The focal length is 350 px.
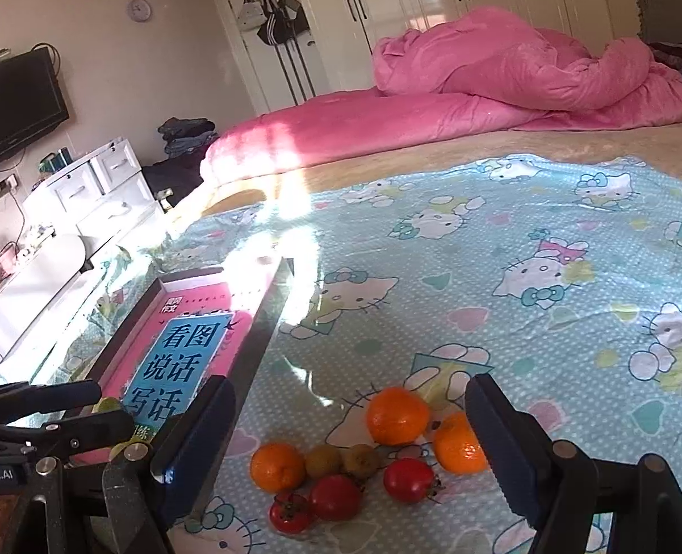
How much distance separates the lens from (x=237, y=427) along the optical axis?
0.262 m

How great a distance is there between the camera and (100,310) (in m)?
0.492

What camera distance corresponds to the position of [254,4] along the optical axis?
8.013 feet

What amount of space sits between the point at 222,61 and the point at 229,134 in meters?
2.463

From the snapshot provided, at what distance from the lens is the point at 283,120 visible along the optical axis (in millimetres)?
913

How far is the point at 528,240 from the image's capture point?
13.07 inches

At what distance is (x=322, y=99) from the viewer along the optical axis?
132.8cm

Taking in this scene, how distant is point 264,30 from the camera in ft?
8.591

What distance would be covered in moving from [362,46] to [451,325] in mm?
2576

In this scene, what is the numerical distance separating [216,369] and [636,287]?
404mm

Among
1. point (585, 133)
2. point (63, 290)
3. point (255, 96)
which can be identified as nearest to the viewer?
point (585, 133)

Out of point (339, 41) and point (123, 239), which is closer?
point (123, 239)

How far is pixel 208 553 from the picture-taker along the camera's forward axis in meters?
0.173

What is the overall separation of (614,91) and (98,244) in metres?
1.802

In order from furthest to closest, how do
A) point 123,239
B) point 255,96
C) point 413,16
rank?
1. point 255,96
2. point 413,16
3. point 123,239

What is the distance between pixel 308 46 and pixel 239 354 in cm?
329.8

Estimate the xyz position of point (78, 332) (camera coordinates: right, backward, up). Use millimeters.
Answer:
(-447, -462, -91)

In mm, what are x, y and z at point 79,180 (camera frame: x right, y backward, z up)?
(-1153, -1171, 429)

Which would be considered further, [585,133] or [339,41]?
[339,41]

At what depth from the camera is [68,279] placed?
3.501 feet

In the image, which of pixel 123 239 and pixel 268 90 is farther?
pixel 268 90

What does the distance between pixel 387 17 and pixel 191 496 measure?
2744mm

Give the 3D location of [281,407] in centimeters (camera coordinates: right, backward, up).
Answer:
(-4.9, -26.5, -10.5)
